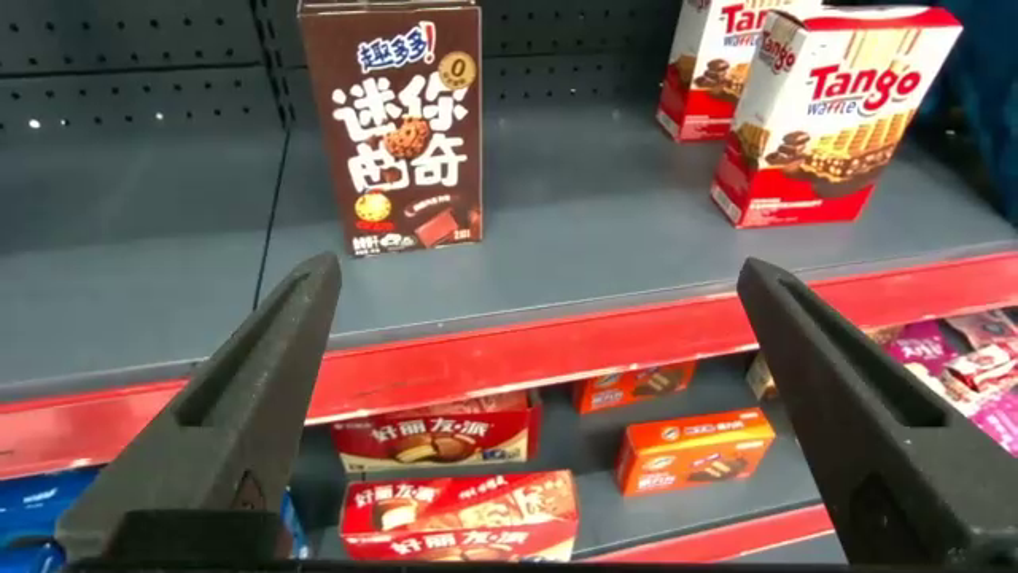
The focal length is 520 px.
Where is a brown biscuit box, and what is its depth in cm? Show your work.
Pixel: (393, 50)
Opposite edges: (322, 128), (479, 125)
Apparent size = √((479 - 322)² + (128 - 125)²) = 157 px
True size ≈ 7.8 cm
Distance from the camera = focal length × true size / apparent size = 520 × 7.8 / 157 = 25.8 cm
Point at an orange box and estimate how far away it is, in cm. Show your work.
Pixel: (697, 451)
Opposite edges: (620, 461), (770, 441)
Apparent size = √((770 - 620)² + (461 - 441)²) = 151 px
True size ≈ 14.7 cm
Distance from the camera = focal length × true size / apparent size = 520 × 14.7 / 151 = 50.6 cm
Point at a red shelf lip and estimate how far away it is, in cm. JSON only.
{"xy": [66, 432], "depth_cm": 23.8}
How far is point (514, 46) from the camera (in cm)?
43.5
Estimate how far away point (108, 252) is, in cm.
32.4
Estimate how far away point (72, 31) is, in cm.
39.1
